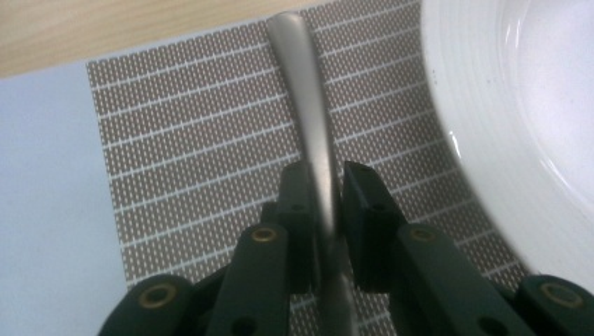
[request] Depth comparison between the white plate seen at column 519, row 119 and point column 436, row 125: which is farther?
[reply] Checking the white plate seen at column 519, row 119 against point column 436, row 125, the farther from the camera turns out to be point column 436, row 125.
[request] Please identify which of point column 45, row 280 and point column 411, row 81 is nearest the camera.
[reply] Weighing point column 45, row 280 against point column 411, row 81 for camera distance, the nearer is point column 45, row 280.
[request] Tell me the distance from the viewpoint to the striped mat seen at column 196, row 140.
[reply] The striped mat seen at column 196, row 140 has a depth from the camera of 11.6 cm.
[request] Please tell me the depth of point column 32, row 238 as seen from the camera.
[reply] From where the picture was taken, point column 32, row 238 is about 10.5 cm away.
